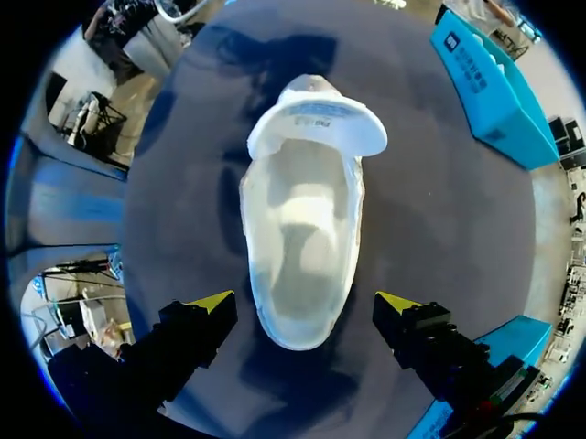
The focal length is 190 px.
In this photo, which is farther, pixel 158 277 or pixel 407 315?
pixel 158 277

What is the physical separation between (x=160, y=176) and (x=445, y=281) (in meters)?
0.467

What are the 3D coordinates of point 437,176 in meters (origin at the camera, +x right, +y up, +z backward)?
(0.197, 0.072, -0.234)

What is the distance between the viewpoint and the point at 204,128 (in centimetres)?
23.6

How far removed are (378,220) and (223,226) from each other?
0.196 m

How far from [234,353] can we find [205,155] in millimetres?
289

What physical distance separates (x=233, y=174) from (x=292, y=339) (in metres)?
0.205

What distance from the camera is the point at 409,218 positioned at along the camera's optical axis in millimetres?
231

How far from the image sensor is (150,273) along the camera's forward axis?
0.224 meters

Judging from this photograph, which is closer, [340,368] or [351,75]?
[340,368]

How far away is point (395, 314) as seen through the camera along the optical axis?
0.259 feet

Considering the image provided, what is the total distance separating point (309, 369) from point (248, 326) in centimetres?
11.0

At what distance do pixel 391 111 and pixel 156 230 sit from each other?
405mm

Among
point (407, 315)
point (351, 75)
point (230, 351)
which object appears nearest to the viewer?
point (407, 315)

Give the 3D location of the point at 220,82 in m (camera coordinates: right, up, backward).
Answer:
(-0.148, 0.247, -0.242)

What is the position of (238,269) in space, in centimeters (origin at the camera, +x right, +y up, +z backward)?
(-8.4, -5.6, -22.7)

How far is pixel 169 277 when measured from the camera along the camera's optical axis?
0.737 ft

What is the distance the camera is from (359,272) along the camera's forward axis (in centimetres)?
22.8

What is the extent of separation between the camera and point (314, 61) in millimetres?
246

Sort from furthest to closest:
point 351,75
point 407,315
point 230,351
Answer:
1. point 351,75
2. point 230,351
3. point 407,315

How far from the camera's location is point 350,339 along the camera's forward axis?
0.733 feet

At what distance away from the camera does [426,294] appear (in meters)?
0.226

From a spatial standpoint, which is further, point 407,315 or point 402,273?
point 402,273
